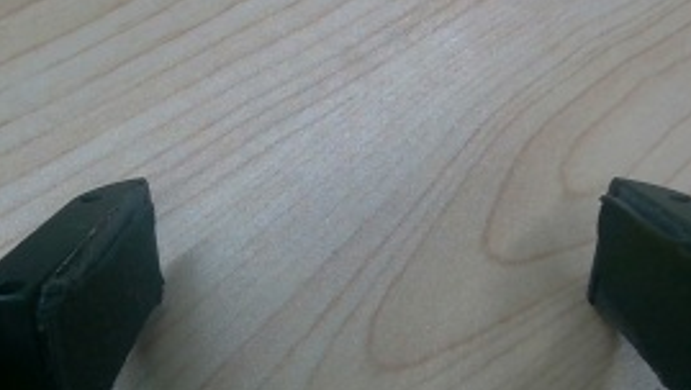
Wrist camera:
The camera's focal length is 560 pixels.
Tell me the distance from the camera to the surface at (643,219). Give it in millimeters. Roughly is fine. Leave out the unit. 78
I need to know which is nearer the camera, the surface at (265,373) or the surface at (101,270). surface at (101,270)
How long would a straight line from the surface at (265,373) to the surface at (47,144) be? Give it in millimeters. Roughly is fine. Leave out the unit. 66
Kindly provide the distance between the surface at (317,278) and the surface at (378,311). Give it in millimeters. Roughly is fine. Leave out the unit. 13
Determine the distance from the surface at (643,219) to the surface at (301,203). Give it in millimeters. Roughly is fine. Leave out the unit. 58
